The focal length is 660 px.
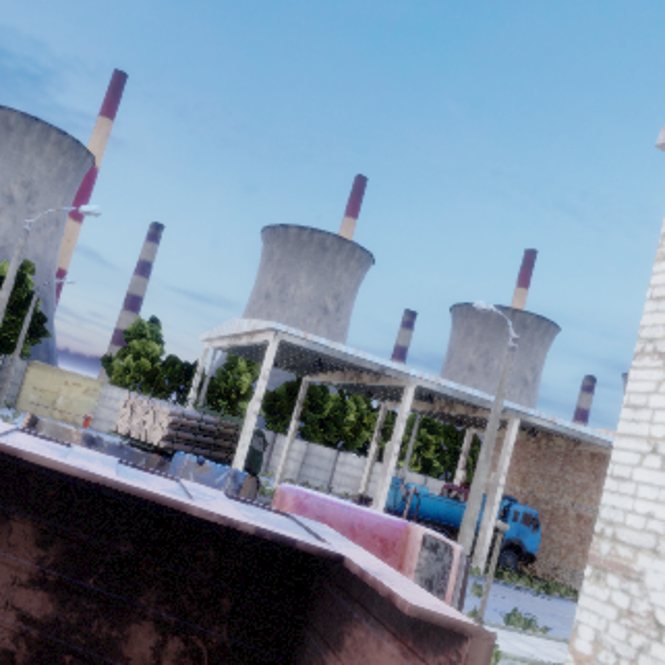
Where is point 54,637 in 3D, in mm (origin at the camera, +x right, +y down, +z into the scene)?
(-2674, 2927, 5982)

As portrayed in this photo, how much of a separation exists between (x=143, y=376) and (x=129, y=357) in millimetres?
10428

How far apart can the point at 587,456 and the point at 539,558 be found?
21.4 ft

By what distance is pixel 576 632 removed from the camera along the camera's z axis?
38.6 feet

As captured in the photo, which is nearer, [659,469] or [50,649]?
[50,649]

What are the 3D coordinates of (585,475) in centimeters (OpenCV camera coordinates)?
(1384, 814, 3896)

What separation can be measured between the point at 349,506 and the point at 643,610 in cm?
589

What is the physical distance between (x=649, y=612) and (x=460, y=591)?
10.9 ft

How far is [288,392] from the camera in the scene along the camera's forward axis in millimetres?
57173

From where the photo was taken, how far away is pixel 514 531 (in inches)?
1425

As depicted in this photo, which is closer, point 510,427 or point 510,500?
point 510,427

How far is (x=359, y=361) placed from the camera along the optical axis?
1182 inches

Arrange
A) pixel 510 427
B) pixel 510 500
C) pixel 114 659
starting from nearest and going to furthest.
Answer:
1. pixel 114 659
2. pixel 510 427
3. pixel 510 500

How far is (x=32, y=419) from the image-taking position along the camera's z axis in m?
12.1

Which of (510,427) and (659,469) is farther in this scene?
(510,427)

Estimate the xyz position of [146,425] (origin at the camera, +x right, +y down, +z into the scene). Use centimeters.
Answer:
(-833, 416, 2825)

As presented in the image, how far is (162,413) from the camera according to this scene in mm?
28026

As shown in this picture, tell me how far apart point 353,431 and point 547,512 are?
24648mm

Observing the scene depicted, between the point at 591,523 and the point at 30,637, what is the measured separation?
3637cm

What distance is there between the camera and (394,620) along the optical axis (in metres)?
4.35

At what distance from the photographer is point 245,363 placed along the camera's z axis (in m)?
58.9

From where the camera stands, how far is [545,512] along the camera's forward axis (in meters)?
40.5

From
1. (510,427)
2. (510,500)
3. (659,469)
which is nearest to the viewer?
(659,469)
